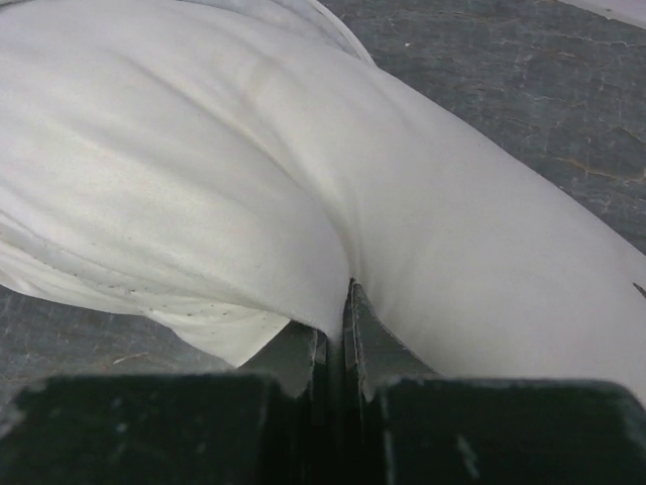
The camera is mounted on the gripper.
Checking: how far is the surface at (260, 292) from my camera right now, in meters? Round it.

0.13 m

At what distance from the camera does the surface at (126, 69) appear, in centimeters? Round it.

17 cm

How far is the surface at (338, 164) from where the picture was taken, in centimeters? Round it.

17 cm

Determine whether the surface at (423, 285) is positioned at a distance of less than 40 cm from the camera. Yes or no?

Yes

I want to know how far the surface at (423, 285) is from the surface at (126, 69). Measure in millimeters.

143 mm

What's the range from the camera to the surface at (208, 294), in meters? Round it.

0.14 m

